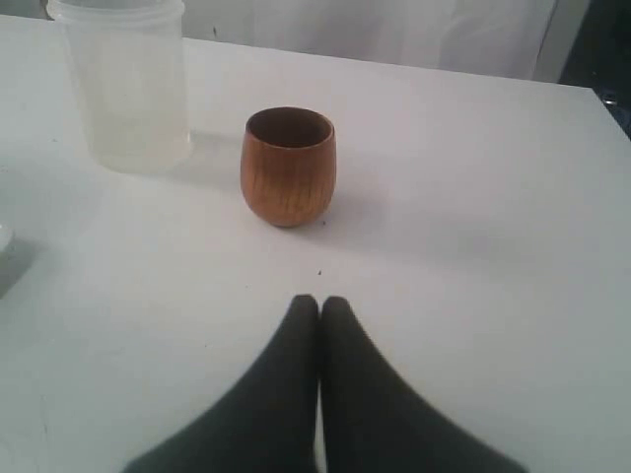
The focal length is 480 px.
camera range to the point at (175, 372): 0.273 m
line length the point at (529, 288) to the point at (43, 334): 0.318 m
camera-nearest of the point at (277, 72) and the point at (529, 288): the point at (529, 288)
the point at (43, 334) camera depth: 0.289 m
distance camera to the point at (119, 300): 0.314 m
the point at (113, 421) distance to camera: 0.249 m
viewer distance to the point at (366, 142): 0.513 m
